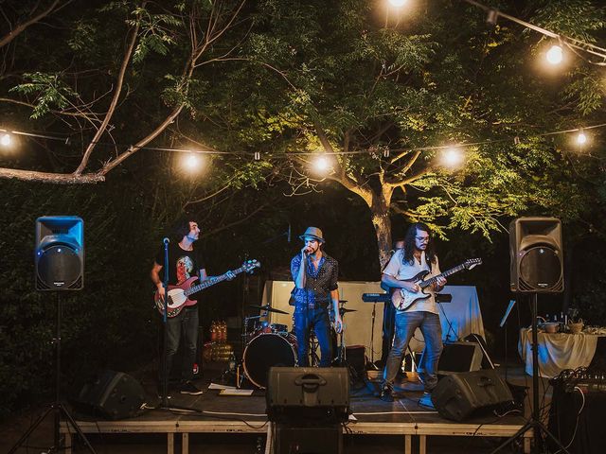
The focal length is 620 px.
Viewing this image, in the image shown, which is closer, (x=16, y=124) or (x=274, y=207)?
(x=16, y=124)

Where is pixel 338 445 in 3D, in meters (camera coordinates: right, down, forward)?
(0.27, 1.68, 4.76)

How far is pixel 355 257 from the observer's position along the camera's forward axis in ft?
57.5

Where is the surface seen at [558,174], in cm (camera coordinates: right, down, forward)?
(514, -106, 1248)

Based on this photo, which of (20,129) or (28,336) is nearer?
(28,336)

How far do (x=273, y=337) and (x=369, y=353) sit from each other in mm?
3932

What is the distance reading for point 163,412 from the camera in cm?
586

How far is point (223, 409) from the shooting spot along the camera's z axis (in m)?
6.15

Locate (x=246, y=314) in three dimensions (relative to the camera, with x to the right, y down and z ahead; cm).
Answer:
(-121, 188, 1330)

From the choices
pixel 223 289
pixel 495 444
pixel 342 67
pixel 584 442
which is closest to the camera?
pixel 584 442

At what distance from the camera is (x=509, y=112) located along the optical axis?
10445 mm

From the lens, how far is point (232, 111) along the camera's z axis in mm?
10648

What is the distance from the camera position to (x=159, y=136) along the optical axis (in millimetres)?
12312

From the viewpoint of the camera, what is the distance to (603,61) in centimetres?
974

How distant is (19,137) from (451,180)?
316 inches

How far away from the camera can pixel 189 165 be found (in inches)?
376

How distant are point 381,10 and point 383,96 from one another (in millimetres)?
1427

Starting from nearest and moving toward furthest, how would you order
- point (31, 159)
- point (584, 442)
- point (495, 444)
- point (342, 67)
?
point (584, 442) < point (495, 444) < point (342, 67) < point (31, 159)

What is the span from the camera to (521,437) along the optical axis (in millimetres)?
5578

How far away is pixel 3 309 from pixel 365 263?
41.1 feet

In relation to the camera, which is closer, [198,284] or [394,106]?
[198,284]

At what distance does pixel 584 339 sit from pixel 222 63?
744 cm

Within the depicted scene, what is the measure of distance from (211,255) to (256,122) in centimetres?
433
